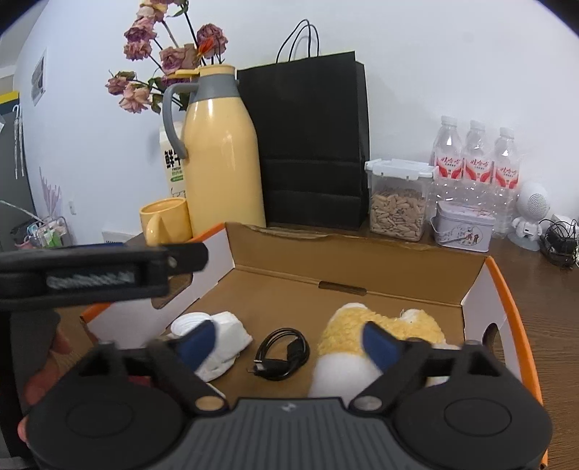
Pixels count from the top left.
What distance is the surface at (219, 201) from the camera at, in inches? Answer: around 17 in
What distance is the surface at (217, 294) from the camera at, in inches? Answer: around 13 in
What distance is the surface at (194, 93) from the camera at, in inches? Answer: around 14 in
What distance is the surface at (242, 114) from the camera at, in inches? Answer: around 15 in
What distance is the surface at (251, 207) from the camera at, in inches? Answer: around 18 in
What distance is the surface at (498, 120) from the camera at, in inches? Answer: around 14 in
